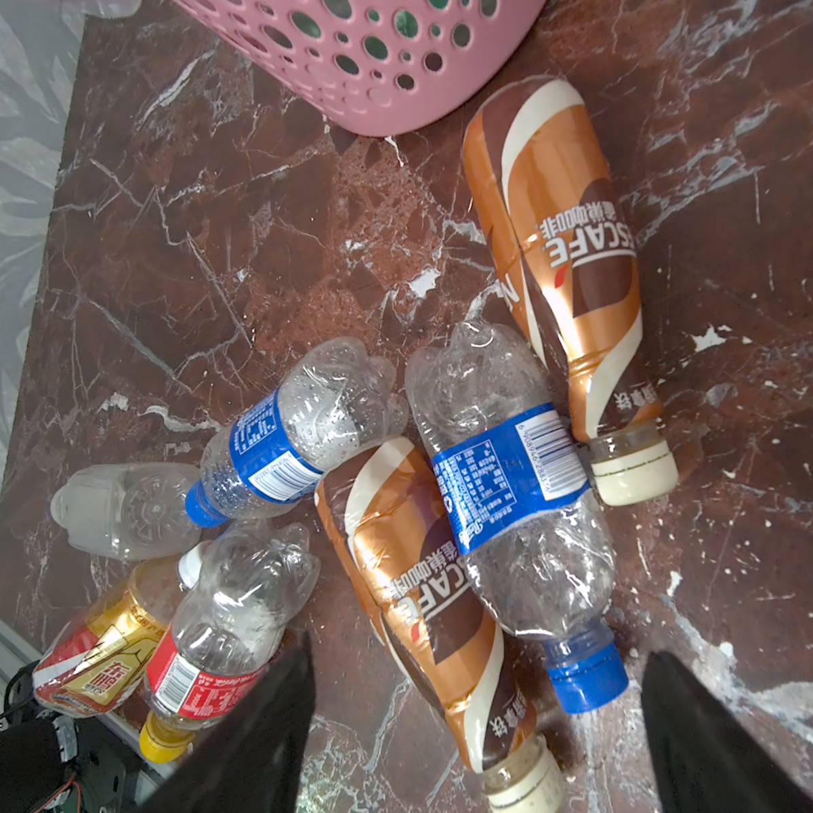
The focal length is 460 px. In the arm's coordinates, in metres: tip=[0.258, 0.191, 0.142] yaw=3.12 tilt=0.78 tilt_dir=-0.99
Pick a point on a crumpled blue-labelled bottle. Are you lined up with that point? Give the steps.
Crumpled blue-labelled bottle: pixel (514, 506)
Where the gripper would land if lowered straight down: (596, 576)
Offset right in the image ~ -0.029 m
Offset up in the image ~ 0.027 m
Image right, in the arm's axes = (cos(yaw), sin(yaw)) = (cos(3.12), sin(3.12)) = (-1.000, 0.022)
Image up, in the arm's axes = (-sin(yaw), cos(yaw)) = (-0.022, -1.000)
Move = offset right * image right + offset up * image up = -0.029 * (-1.000, 0.022) + 0.027 * (-0.022, -1.000) = (0.028, -0.028) m
Target = tip + move = (0.258, 0.191) + (0.028, -0.028) = (0.286, 0.163) m
Distance to move = sqrt(0.028**2 + (-0.028)**2) = 0.040 m
Lined up (within 0.02 m)? 0.040 >= 0.02, so no
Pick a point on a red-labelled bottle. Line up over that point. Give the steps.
Red-labelled bottle: pixel (218, 633)
Where the gripper would land if lowered straight down: (596, 576)
Offset right in the image ~ -0.193 m
Offset up in the image ~ -0.037 m
Image right, in the arm's axes = (cos(yaw), sin(yaw)) = (cos(3.12), sin(3.12)) = (-1.000, 0.022)
Image up, in the arm's axes = (-sin(yaw), cos(yaw)) = (-0.022, -1.000)
Move = offset right * image right + offset up * image up = -0.193 * (-1.000, 0.022) + (-0.037) * (-0.022, -1.000) = (0.194, 0.033) m
Target = tip + move = (0.258, 0.191) + (0.194, 0.033) = (0.452, 0.224) m
Distance to move = sqrt(0.194**2 + 0.033**2) = 0.197 m
Lined up before the move (within 0.02 m)? 0.197 >= 0.02, so no
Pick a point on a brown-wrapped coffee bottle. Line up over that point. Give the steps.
Brown-wrapped coffee bottle: pixel (422, 583)
Where the gripper would land if lowered straight down: (596, 576)
Offset right in the image ~ -0.064 m
Offset up in the image ~ -0.002 m
Image right, in the arm's axes = (cos(yaw), sin(yaw)) = (cos(3.12), sin(3.12)) = (-1.000, 0.022)
Image up, in the arm's axes = (-sin(yaw), cos(yaw)) = (-0.022, -1.000)
Move = offset right * image right + offset up * image up = -0.064 * (-1.000, 0.022) + (-0.002) * (-0.022, -1.000) = (0.064, 0.001) m
Target = tip + move = (0.258, 0.191) + (0.064, 0.001) = (0.322, 0.192) m
Distance to move = sqrt(0.064**2 + 0.001**2) = 0.064 m
Lined up before the move (within 0.02 m)? 0.064 >= 0.02, so no
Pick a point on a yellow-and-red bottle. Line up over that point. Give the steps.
Yellow-and-red bottle: pixel (95, 657)
Where the gripper would land if lowered straight down: (596, 576)
Offset right in the image ~ -0.308 m
Offset up in the image ~ -0.066 m
Image right, in the arm's axes = (cos(yaw), sin(yaw)) = (cos(3.12), sin(3.12)) = (-1.000, 0.022)
Image up, in the arm's axes = (-sin(yaw), cos(yaw)) = (-0.022, -1.000)
Move = offset right * image right + offset up * image up = -0.308 * (-1.000, 0.022) + (-0.066) * (-0.022, -1.000) = (0.309, 0.059) m
Target = tip + move = (0.258, 0.191) + (0.309, 0.059) = (0.567, 0.250) m
Distance to move = sqrt(0.309**2 + 0.059**2) = 0.315 m
Lined up before the move (within 0.02 m)? 0.315 >= 0.02, so no
